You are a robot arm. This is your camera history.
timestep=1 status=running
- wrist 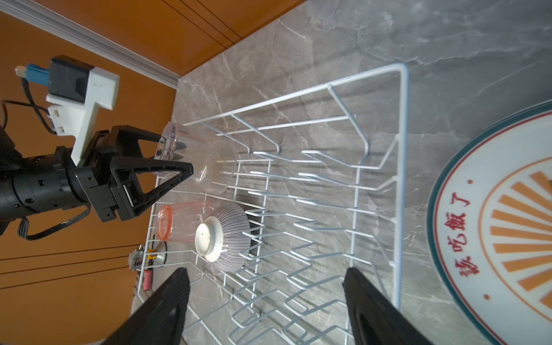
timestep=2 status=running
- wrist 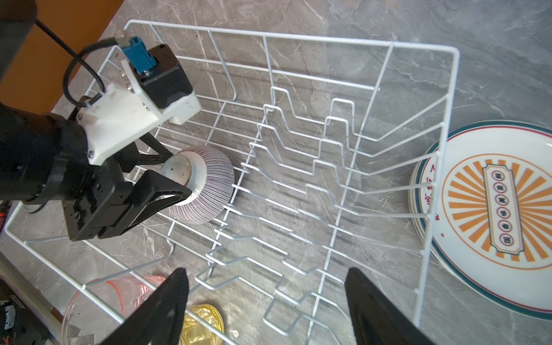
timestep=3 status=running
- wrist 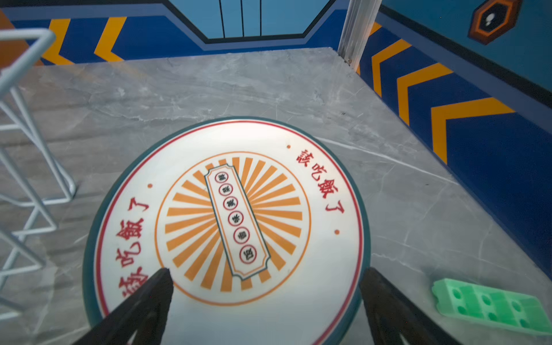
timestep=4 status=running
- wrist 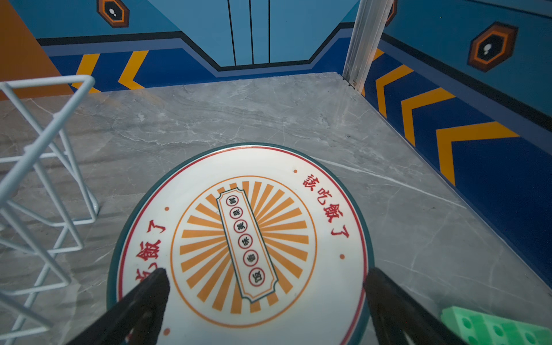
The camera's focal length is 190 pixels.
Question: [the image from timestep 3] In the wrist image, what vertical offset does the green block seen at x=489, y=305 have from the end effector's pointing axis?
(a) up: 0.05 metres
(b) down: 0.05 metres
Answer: b

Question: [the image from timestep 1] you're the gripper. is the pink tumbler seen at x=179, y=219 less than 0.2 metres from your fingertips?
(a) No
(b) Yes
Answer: a

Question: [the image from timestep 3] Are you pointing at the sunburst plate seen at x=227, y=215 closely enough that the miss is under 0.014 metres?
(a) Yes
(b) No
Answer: b

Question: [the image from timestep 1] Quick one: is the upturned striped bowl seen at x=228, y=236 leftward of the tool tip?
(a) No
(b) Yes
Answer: b

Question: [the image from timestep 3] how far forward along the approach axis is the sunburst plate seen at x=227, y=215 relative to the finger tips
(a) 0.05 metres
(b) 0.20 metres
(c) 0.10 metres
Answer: a

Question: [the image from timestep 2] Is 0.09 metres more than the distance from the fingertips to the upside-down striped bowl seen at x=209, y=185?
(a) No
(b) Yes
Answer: a

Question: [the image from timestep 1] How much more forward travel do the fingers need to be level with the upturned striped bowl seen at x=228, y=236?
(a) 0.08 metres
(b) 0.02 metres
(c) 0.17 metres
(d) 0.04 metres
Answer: c

